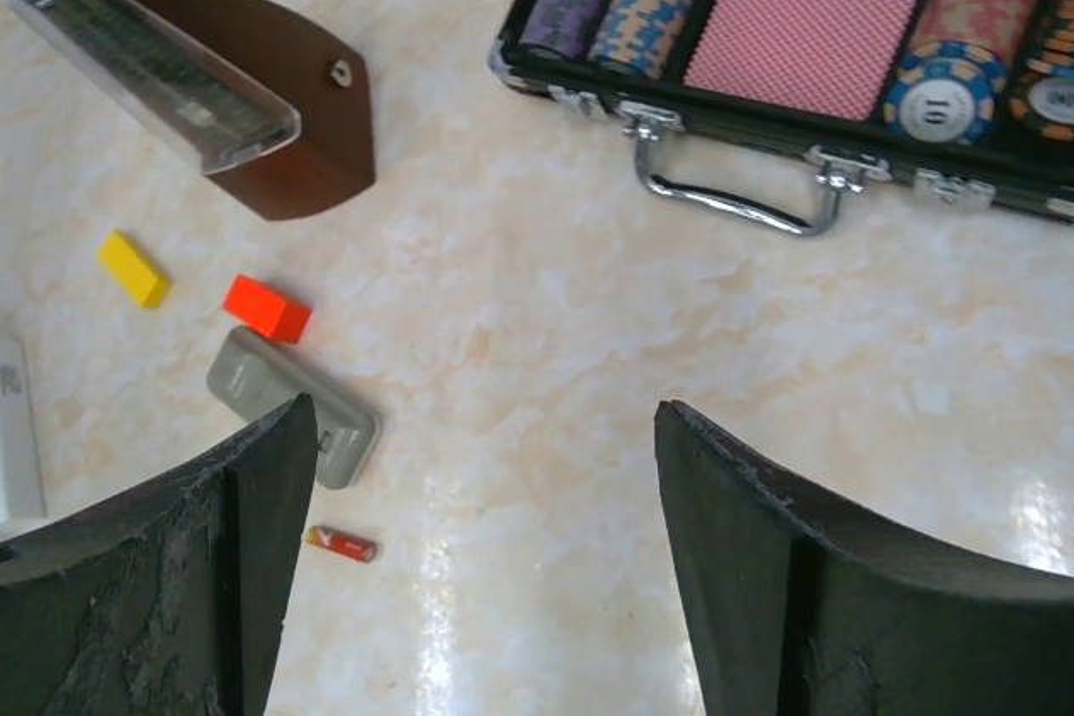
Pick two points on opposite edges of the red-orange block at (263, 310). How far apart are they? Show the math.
Physical size ~ 5.5 cm
Edges: (228, 293), (303, 330)
Size in the image = sqrt((303 - 228)**2 + (330 - 293)**2) = 84 px
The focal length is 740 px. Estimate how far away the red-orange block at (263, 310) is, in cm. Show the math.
Depth = focal length * physical size / size in the image = 740 * 5.5 / 84 = 48.5 cm
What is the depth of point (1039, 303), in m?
0.306
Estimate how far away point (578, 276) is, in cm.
39.9
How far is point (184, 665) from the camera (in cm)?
8.6
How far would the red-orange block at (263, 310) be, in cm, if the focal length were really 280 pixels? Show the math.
Depth = focal length * physical size / size in the image = 280 * 5.5 / 84 = 18.3 cm
